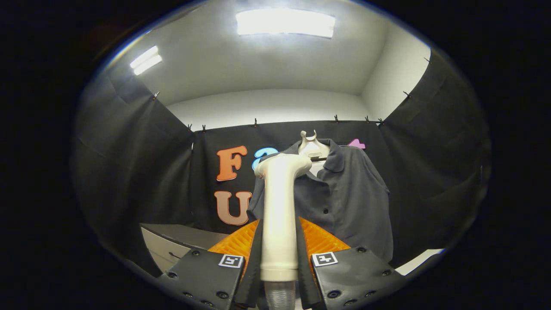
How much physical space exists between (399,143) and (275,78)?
219.7cm

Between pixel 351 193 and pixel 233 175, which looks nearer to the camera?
pixel 351 193

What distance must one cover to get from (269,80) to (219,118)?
1159 mm

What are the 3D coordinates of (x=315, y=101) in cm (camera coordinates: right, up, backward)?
(62.8, 117.8, -220.0)

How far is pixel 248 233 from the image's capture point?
10.3 cm

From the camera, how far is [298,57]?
1.615 metres

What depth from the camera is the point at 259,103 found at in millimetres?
2190

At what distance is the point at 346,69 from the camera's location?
170.9 cm

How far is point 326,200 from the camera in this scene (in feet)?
1.359

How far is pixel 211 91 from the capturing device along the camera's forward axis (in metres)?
2.260

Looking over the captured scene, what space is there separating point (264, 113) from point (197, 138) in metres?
1.136

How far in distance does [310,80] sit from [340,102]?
2.340ft

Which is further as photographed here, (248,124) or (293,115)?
(293,115)

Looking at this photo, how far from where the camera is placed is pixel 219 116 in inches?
82.98

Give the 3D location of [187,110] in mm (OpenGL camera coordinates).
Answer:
(-1825, 1138, -2228)

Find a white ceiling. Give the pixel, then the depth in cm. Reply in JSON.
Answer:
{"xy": [258, 60], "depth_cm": 166.6}

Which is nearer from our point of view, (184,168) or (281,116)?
(184,168)

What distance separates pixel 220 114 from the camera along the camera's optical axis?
211.5 centimetres
